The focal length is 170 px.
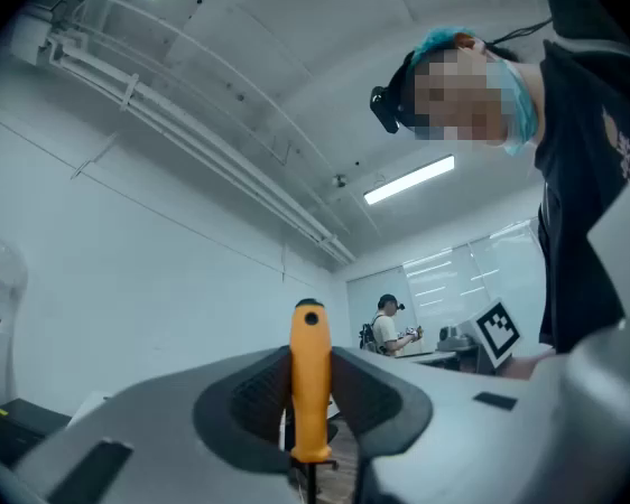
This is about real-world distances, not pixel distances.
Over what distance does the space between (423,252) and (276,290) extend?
2378mm

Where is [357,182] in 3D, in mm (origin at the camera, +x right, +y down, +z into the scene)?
(745, -1253, 2874)

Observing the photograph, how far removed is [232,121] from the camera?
189.3 centimetres

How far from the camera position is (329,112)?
2.03 meters

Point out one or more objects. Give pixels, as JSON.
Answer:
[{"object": "screwdriver", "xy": [309, 355]}]

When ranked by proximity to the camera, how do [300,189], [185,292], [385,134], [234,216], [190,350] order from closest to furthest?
[190,350]
[185,292]
[234,216]
[385,134]
[300,189]

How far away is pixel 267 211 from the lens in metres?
2.54

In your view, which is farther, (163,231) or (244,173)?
(244,173)

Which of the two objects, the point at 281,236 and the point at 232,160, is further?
the point at 281,236

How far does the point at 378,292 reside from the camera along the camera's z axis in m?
2.72

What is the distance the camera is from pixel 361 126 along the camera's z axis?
216.8 centimetres

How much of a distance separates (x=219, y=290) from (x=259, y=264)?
2.068 ft

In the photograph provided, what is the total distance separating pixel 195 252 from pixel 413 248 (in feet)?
10.08

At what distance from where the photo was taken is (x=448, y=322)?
1876mm

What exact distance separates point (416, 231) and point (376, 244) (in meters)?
0.77

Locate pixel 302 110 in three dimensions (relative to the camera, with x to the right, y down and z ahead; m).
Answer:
(-0.170, -1.989, 1.999)

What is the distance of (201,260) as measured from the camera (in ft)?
4.63

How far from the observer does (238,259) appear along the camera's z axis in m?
1.77
